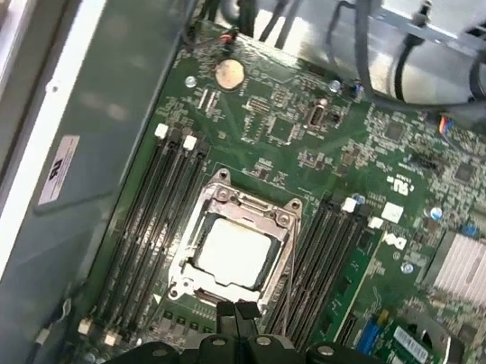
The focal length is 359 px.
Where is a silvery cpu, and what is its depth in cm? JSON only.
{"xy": [233, 255], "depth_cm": 25.3}
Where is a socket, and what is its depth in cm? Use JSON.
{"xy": [244, 201], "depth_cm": 25.3}
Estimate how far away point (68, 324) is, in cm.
26.7
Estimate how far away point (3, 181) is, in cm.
10.9
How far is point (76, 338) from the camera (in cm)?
26.9
